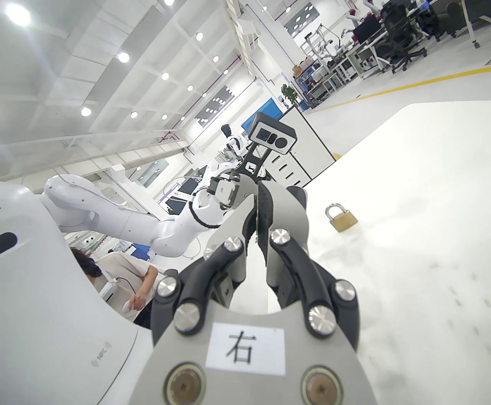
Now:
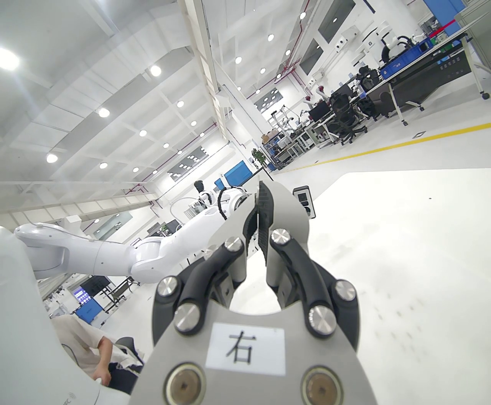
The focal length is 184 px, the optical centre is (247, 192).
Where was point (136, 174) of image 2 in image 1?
[166, 122]
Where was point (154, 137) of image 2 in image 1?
[177, 79]
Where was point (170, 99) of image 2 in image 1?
[188, 32]
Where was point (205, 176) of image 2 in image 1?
[233, 119]
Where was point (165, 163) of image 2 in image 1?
[192, 108]
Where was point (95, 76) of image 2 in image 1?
[106, 15]
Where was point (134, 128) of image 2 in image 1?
[155, 71]
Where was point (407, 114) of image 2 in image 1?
[480, 32]
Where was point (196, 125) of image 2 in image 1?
[219, 61]
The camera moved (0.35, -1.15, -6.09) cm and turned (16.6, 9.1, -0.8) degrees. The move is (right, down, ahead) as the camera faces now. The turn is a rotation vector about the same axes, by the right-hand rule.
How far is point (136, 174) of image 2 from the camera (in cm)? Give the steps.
Same point in image 1: (166, 122)
Lens distortion: small
Without the rotation = (166, 122) rotated by (-16.6, -9.1, 0.8) degrees = (136, 174)
Disparity in x = 136 - 136 = 0 px, too small to triangulate
Depth by eye ~ 542.7 cm
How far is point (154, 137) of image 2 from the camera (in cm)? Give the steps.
Same point in image 1: (177, 79)
Lens distortion: small
Without the rotation = (177, 79) rotated by (-16.6, -9.1, 0.8) degrees = (154, 137)
Disparity in x = 154 - 154 = 0 px, too small to triangulate
Depth by eye ~ 480.9 cm
